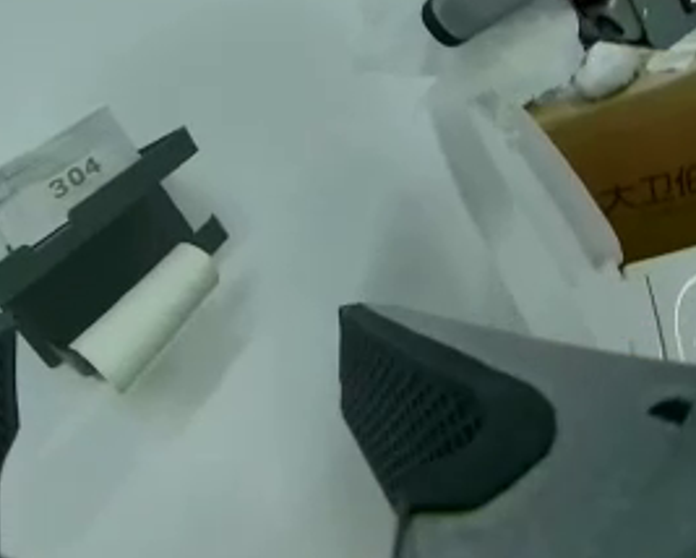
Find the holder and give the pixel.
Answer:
(102, 238)

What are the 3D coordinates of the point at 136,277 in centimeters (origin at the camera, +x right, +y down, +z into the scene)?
(-17.0, 0.8, 30.3)

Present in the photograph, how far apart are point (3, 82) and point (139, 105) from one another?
0.126m

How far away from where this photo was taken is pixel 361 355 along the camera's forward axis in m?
0.098

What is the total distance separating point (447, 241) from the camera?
0.758 meters

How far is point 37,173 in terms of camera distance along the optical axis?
0.186 metres

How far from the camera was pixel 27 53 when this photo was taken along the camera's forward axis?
0.203 m

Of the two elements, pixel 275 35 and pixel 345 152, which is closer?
pixel 275 35

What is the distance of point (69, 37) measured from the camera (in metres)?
0.229

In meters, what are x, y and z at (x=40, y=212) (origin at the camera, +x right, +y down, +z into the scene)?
(-0.184, -0.028, 0.192)

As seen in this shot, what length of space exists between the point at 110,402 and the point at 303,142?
351 mm

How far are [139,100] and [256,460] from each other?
0.382 m

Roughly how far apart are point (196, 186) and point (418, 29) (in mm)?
254

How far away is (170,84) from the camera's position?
0.317m

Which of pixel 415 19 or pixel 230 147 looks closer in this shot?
pixel 415 19

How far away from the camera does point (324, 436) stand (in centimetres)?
50.0

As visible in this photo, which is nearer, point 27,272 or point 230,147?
point 27,272

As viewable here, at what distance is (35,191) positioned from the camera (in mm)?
187
